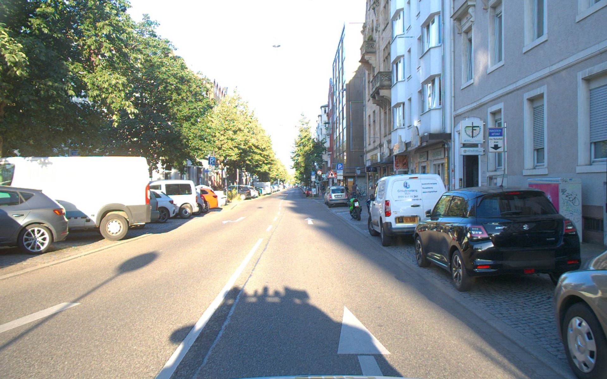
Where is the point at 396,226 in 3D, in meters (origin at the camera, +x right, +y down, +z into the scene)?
(2.29, 0.99, 13.23)

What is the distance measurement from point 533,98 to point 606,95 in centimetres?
332

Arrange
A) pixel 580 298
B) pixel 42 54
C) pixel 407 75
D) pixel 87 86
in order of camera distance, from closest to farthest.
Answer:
pixel 580 298, pixel 42 54, pixel 87 86, pixel 407 75

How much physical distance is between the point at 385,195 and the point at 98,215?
785 cm

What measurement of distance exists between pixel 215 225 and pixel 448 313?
15709mm

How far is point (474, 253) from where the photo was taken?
23.8 ft

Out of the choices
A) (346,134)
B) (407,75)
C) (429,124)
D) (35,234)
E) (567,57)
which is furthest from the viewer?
(346,134)

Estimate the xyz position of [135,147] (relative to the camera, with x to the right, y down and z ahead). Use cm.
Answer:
(-1004, -213, 2960)

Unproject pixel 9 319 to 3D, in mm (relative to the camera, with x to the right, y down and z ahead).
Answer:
(-3448, 1465, 5883)

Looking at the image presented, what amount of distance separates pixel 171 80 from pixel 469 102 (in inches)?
700

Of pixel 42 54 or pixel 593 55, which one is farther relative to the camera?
pixel 42 54

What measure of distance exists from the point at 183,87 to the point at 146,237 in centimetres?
1721

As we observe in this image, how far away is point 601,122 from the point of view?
38.7 feet

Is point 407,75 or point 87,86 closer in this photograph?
point 87,86

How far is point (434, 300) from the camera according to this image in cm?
711

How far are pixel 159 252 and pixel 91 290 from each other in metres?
4.63

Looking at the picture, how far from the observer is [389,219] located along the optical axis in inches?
522

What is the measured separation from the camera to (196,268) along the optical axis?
32.5 ft

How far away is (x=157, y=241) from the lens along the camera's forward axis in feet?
48.6

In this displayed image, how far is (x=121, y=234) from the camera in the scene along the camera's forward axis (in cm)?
1439

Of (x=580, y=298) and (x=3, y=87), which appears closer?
(x=580, y=298)

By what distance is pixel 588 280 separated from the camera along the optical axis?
4.07m

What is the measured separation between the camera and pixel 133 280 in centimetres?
859
